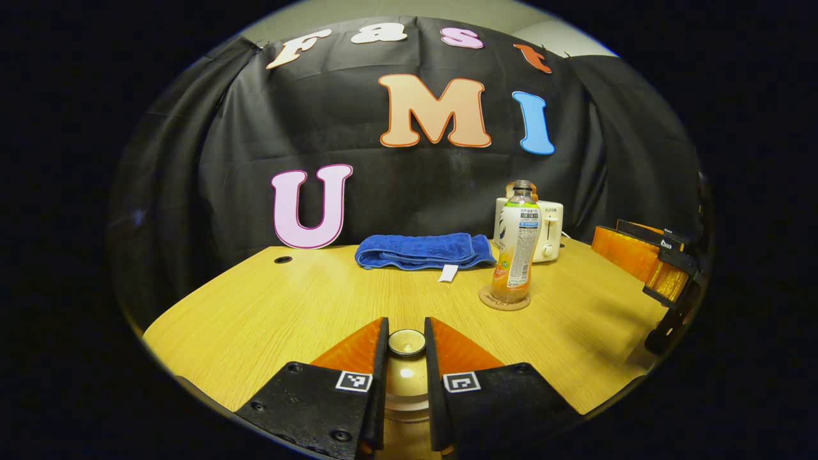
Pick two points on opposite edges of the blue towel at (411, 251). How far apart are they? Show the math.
Actual size ≈ 34.0 cm
Endpoints: (355, 253), (490, 250)
Size in the image = √((490 - 355)² + (253 - 250)²) = 135 px
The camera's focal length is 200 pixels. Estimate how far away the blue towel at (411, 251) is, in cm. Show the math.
Distance from the camera = focal length × actual size / size in the image = 200 × 34.0 / 135 = 50.4 cm
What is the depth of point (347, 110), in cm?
54.1
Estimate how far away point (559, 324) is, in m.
0.202
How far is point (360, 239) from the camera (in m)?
0.665
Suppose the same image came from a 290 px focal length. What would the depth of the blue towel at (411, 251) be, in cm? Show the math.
Distance from the camera = focal length × actual size / size in the image = 290 × 34.0 / 135 = 73.0 cm
